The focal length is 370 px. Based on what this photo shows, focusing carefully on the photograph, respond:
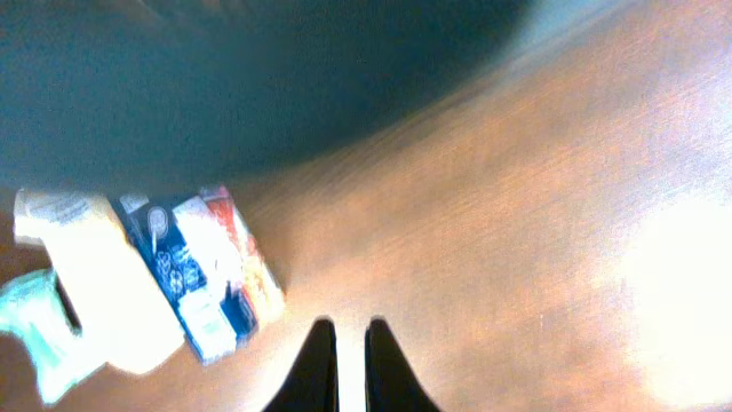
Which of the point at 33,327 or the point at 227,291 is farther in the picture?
the point at 33,327

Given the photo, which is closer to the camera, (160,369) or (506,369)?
(506,369)

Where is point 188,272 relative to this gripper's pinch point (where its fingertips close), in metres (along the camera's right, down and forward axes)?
(-0.134, 0.016, 0.183)

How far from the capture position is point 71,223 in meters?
0.348

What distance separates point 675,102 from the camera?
0.260 metres

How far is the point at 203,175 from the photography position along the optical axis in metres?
0.340

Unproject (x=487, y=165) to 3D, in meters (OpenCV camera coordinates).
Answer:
(0.094, -0.033, 0.293)

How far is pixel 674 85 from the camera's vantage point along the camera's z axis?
25.9 cm

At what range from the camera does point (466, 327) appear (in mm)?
319

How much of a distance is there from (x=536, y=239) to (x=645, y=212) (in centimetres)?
7.9

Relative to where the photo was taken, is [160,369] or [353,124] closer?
[353,124]

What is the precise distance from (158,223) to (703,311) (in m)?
0.418

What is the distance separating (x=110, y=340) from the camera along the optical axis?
1.181 feet

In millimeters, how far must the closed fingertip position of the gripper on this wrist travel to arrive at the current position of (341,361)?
278

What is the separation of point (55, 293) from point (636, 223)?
53.4cm

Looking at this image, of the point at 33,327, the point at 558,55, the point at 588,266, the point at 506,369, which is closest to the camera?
the point at 558,55

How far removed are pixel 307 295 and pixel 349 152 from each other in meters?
0.137

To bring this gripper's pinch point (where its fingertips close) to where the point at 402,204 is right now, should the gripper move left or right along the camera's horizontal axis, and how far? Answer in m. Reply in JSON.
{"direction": "right", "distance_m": 0.029}

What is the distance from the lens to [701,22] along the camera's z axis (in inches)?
9.82

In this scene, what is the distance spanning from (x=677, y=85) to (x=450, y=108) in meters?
0.157

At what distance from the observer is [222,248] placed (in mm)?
288

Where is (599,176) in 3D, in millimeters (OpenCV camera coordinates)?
(175, -23, 278)

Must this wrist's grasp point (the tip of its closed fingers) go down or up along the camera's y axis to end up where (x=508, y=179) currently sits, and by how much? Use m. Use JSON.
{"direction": "up", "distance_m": 0.056}

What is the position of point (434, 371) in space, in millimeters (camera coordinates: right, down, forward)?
(59, 147, 332)

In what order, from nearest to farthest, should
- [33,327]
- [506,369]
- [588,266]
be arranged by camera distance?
[588,266] < [506,369] < [33,327]

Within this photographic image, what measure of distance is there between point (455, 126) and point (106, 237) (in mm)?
331

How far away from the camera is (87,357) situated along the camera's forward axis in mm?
372
